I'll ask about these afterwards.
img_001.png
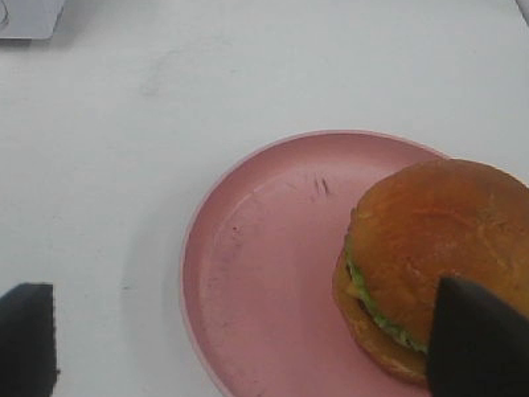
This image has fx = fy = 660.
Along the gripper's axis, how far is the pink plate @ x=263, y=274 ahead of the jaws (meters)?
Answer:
0.244
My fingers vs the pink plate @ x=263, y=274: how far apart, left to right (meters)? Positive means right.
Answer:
0.017
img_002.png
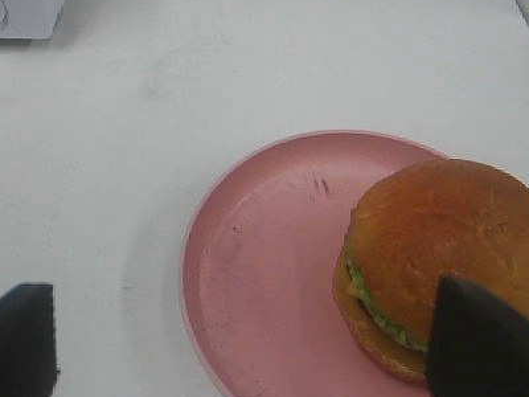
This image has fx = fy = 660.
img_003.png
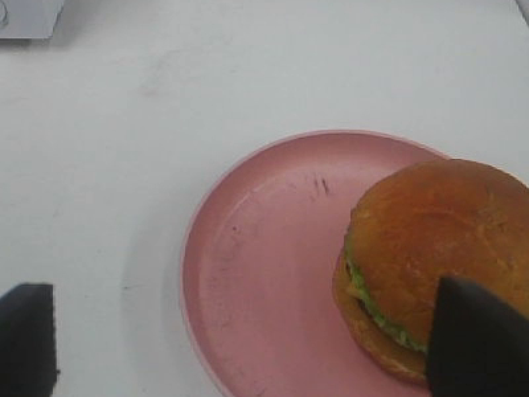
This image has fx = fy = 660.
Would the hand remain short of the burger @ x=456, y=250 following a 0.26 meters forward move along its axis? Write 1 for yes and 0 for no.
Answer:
0
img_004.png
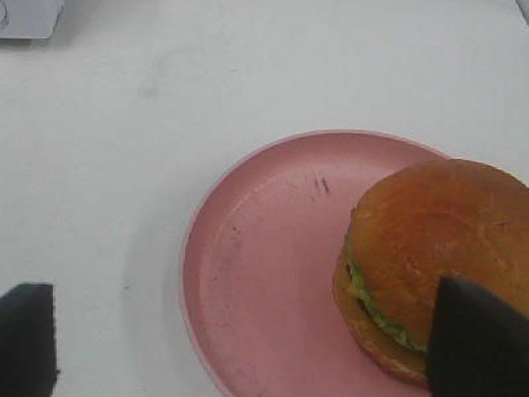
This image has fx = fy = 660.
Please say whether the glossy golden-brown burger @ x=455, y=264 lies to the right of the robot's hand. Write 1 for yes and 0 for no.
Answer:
1
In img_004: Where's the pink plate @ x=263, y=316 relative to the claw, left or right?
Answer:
right
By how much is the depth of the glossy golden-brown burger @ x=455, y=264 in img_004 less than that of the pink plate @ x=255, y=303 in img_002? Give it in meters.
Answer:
0.084
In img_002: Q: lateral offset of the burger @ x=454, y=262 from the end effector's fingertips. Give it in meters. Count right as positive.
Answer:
0.099
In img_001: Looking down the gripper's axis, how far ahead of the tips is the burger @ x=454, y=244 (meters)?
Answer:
0.167
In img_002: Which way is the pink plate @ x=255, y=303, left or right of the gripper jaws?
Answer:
right
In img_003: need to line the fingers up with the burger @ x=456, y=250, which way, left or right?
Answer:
right
